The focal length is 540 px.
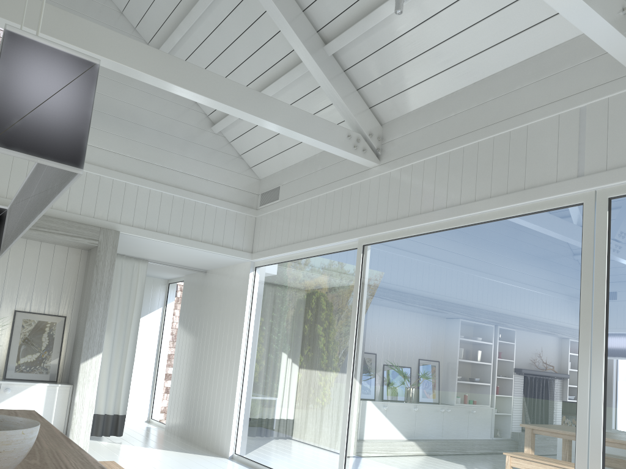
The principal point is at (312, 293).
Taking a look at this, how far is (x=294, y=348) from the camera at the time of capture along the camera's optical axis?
5.78 m

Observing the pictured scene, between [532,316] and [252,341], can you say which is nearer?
[532,316]

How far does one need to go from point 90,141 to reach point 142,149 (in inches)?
21.6

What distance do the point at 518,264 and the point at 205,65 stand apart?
405 centimetres

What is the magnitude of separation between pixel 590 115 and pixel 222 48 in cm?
366

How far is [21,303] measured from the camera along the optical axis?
556 cm

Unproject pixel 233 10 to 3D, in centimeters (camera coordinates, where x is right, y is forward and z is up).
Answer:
(-76, 512, 270)

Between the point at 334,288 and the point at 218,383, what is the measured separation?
2478 mm

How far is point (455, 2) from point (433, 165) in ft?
3.84

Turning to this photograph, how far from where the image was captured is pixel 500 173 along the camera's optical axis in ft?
12.6

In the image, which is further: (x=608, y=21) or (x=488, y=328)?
(x=488, y=328)

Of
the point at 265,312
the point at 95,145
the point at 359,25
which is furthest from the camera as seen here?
the point at 265,312

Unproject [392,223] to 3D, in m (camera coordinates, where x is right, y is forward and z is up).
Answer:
(0.69, 4.67, 0.61)

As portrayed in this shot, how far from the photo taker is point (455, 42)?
4000 millimetres

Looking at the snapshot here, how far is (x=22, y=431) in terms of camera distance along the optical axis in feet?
5.02

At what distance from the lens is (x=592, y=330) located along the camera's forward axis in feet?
10.3

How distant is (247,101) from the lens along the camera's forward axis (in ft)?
13.7

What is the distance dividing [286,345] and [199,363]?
6.97ft

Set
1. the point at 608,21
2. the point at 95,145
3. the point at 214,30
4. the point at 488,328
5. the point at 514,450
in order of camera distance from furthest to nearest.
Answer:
the point at 95,145, the point at 214,30, the point at 488,328, the point at 514,450, the point at 608,21

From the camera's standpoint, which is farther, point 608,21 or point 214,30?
point 214,30

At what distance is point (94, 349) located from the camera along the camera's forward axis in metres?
5.53

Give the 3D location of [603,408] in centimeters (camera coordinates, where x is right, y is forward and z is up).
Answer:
(163, 303, -65)

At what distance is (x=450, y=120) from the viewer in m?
4.31
